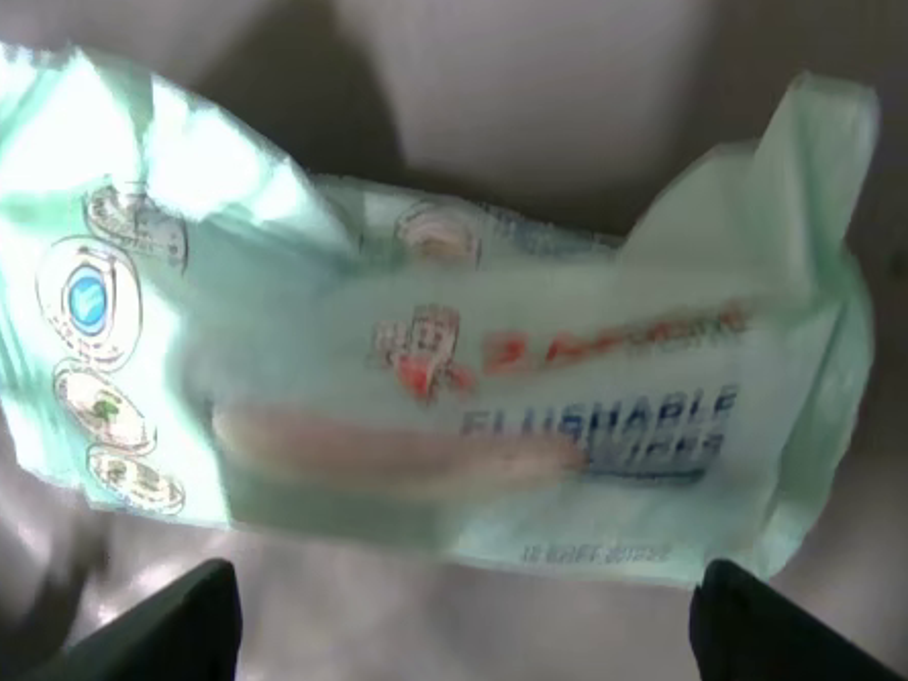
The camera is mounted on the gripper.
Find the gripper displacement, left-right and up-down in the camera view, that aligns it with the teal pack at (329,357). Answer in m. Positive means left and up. 0.02, 0.04
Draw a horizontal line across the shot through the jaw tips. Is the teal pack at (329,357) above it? yes
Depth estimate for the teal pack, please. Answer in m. 0.08
